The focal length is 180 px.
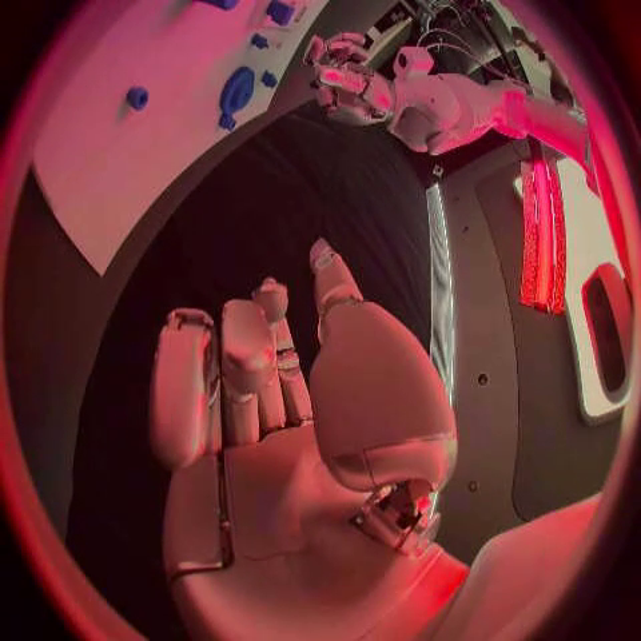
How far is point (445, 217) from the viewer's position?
1.791 m

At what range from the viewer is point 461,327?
1273mm

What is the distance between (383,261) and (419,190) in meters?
1.665

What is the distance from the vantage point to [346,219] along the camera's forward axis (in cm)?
94.6

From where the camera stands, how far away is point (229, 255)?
0.566 m

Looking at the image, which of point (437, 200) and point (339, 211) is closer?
point (339, 211)

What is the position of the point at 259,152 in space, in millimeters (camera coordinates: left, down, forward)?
(261, -630, 691)

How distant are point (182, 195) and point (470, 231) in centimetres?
233.9

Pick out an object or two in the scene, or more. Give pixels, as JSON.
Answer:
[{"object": "board", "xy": [120, 160]}]

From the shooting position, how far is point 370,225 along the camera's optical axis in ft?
3.515

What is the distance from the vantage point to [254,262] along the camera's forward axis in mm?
618

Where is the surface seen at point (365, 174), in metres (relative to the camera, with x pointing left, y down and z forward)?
(-0.379, -0.881, 1.169)

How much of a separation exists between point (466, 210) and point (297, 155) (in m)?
2.051

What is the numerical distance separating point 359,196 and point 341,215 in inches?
10.95

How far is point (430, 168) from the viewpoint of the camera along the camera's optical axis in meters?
2.029

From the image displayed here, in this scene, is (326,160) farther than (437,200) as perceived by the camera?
No

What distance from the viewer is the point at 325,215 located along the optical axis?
33.78 inches

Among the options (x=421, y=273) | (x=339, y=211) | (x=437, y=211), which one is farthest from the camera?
(x=437, y=211)
